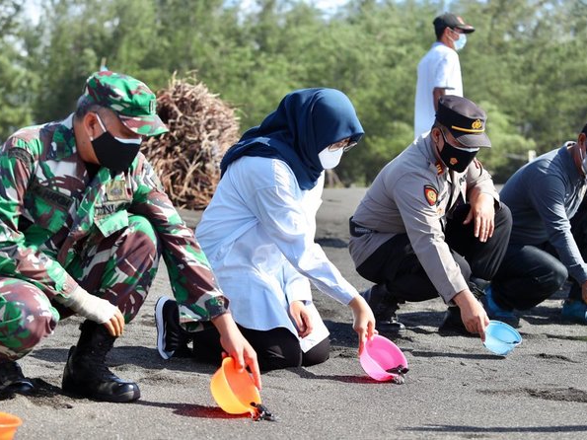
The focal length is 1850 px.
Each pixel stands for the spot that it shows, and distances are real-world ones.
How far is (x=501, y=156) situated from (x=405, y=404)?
44808mm

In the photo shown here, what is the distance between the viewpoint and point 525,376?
7.27 m

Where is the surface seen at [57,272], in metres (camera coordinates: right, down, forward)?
(-0.68, 0.15, 5.35)

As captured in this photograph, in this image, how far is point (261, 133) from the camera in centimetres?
757

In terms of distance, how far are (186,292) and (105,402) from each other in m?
0.44

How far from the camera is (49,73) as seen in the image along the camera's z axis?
66416 mm

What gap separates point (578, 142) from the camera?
9369mm

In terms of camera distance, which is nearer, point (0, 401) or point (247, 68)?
point (0, 401)

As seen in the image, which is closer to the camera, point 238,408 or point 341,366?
point 238,408

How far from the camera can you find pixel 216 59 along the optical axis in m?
57.3

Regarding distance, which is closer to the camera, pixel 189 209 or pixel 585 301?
pixel 585 301

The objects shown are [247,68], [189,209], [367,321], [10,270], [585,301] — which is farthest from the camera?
[247,68]

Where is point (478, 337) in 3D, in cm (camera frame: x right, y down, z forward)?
(88, 56, 876)

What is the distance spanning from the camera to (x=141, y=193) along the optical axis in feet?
19.2

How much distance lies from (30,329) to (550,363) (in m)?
3.16

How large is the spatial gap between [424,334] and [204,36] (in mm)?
53863

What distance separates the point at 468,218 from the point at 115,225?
3017mm

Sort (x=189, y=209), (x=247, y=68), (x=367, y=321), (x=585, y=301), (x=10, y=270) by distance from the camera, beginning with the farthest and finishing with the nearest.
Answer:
(x=247, y=68)
(x=189, y=209)
(x=585, y=301)
(x=367, y=321)
(x=10, y=270)

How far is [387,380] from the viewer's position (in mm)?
7021

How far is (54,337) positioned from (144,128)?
270 cm

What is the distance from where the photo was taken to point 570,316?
388 inches

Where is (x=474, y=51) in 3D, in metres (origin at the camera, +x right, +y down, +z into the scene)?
(5.46, -5.09, 55.81)

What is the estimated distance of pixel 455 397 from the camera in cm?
655
